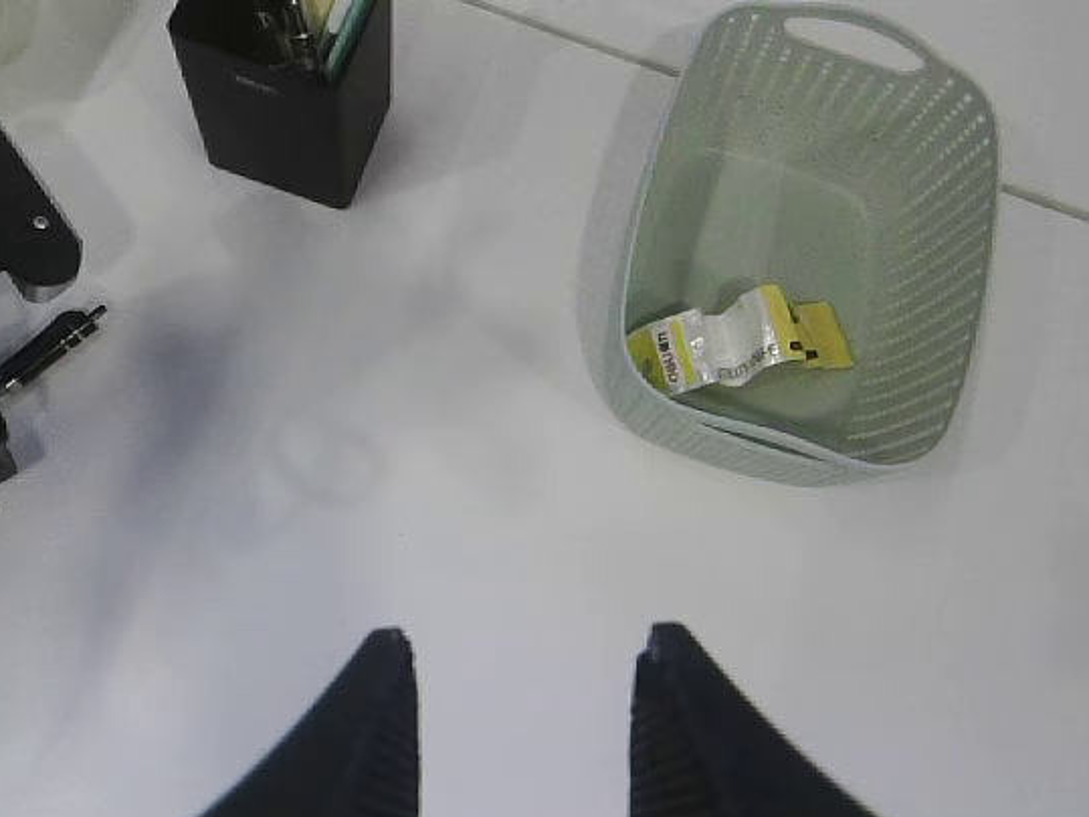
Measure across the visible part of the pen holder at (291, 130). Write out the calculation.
Physical span ≈ 9.6 cm
Edges: (192, 104), (388, 104)
Span in pixels = 388 − 192 = 196 px
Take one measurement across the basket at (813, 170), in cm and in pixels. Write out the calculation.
Physical span ≈ 17.2 cm
Edges: (639, 202), (984, 288)
Span in pixels = √((984 − 639)² + (288 − 202)²) = 356 px
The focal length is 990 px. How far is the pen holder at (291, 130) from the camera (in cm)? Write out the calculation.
Distance from the camera = focal length × physical span / span in pixels = 990 × 9.6 / 196 = 48.5 cm
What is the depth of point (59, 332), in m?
0.47
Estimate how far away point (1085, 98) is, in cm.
58.0
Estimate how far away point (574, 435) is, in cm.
49.0
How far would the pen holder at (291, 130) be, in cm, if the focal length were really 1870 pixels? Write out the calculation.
Distance from the camera = focal length × physical span / span in pixels = 1870 × 9.6 / 196 = 91.6 cm
